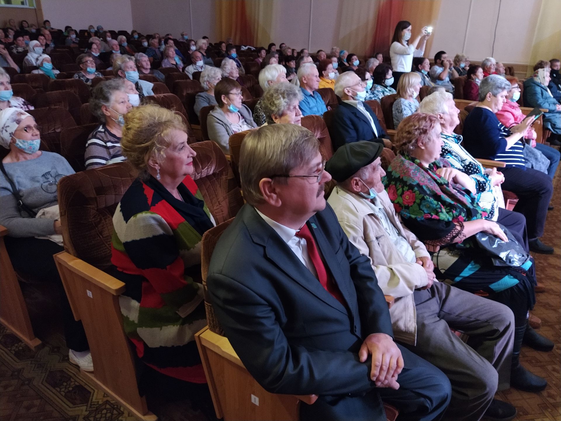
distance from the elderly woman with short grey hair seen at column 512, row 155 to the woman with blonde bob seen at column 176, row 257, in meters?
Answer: about 2.530 meters
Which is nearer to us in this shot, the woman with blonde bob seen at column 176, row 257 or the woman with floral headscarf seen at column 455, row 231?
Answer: the woman with blonde bob
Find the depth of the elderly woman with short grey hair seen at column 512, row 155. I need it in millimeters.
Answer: about 3656 millimeters
